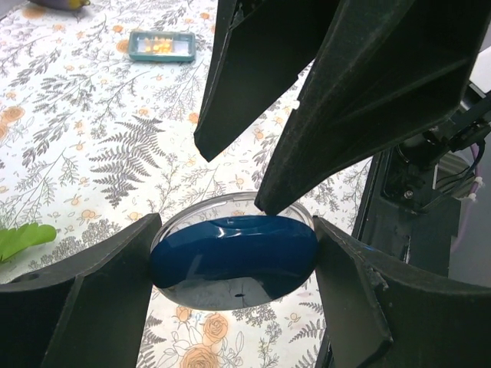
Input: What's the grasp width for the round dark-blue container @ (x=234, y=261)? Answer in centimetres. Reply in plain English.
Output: Side to side, the width of the round dark-blue container @ (x=234, y=261) is about 6.5 centimetres.
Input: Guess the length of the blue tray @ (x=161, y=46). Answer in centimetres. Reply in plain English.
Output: Lengthwise, the blue tray @ (x=161, y=46) comes in at around 11.6 centimetres.
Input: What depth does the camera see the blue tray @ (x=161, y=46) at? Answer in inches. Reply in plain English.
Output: Looking through the camera, the blue tray @ (x=161, y=46) is about 20.7 inches away.
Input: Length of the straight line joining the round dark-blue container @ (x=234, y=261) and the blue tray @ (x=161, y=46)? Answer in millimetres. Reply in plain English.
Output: The round dark-blue container @ (x=234, y=261) and the blue tray @ (x=161, y=46) are 521 millimetres apart.
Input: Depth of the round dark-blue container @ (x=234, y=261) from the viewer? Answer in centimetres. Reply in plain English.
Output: Looking through the camera, the round dark-blue container @ (x=234, y=261) is about 10.5 centimetres away.
